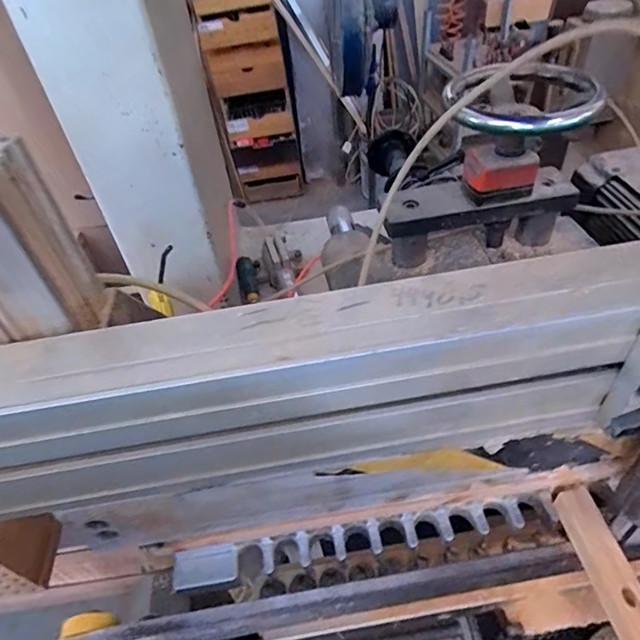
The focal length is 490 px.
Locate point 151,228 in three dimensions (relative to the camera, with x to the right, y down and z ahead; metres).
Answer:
(-0.209, -0.113, 0.607)

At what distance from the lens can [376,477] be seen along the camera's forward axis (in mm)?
327

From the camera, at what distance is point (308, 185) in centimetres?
288.4

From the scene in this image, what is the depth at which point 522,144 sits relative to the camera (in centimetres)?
45.4

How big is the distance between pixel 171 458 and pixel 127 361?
0.07 metres

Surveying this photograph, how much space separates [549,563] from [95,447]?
37.4 centimetres

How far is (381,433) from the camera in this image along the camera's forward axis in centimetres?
28.7

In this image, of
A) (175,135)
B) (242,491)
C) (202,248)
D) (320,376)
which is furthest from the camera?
(202,248)

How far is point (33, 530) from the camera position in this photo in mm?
745

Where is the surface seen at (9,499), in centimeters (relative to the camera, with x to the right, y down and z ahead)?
(-18.2, 10.5, 28.7)

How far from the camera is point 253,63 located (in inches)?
84.69

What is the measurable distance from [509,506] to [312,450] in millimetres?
246

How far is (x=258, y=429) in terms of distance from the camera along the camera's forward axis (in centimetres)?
26.9

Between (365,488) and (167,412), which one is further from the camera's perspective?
(365,488)

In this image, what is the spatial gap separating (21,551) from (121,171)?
0.59 metres

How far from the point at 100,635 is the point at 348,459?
10.89 inches

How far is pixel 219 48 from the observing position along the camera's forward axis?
2.02 m

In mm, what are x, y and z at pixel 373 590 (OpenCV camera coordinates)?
(44, 221, 399)

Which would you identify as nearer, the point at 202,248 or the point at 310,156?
the point at 202,248

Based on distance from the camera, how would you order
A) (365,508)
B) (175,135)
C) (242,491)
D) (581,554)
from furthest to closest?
(175,135) > (581,554) > (365,508) > (242,491)

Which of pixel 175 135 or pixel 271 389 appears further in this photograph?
pixel 175 135

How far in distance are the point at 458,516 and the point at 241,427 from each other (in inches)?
11.59

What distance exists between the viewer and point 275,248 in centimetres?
86.7
